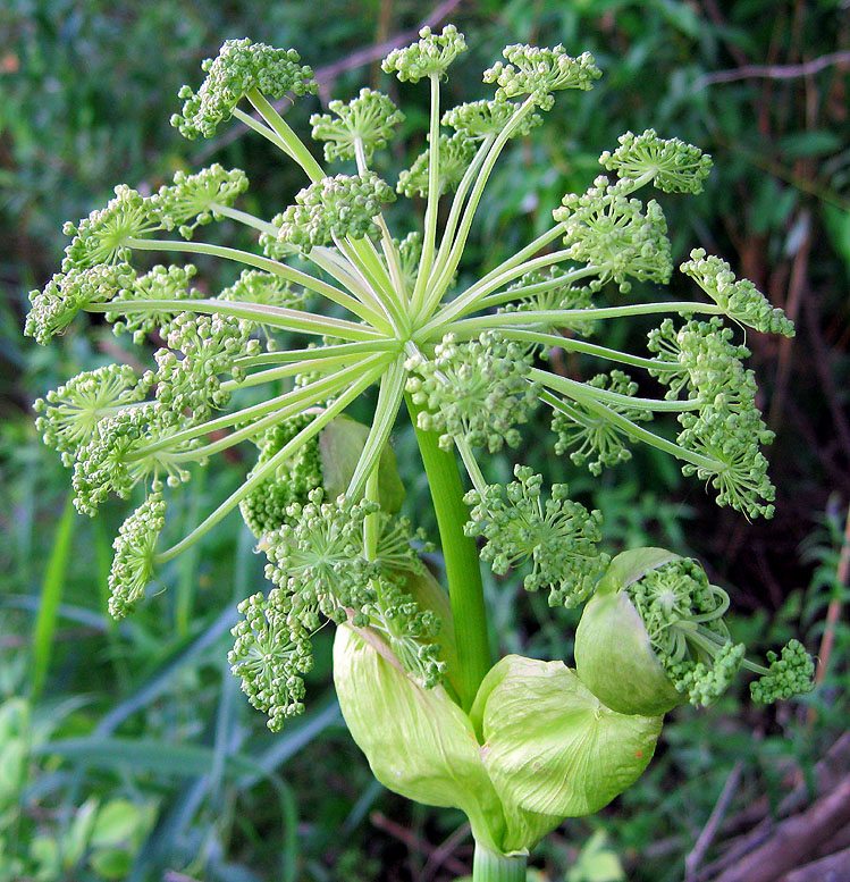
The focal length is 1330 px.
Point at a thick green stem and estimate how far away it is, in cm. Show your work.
Location: (456, 563)
Edges: (409, 396), (470, 706)
Size in pixels = √((470 − 409)² + (706 − 396)²) = 316 px
Real size ≈ 6.6 cm
Distance from the camera = focal length × real size / size in pixels = 1330 × 6.6 / 316 = 27.8 cm
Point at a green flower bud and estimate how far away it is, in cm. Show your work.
Location: (671, 639)
Edges: (585, 612), (811, 685)
Size in pixels = √((811 − 585)² + (685 − 612)²) = 237 px
Real size ≈ 4.5 cm
Distance from the camera = focal length × real size / size in pixels = 1330 × 4.5 / 237 = 25.3 cm
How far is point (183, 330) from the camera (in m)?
0.255
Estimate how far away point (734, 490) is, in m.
0.262
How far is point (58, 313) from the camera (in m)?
0.255
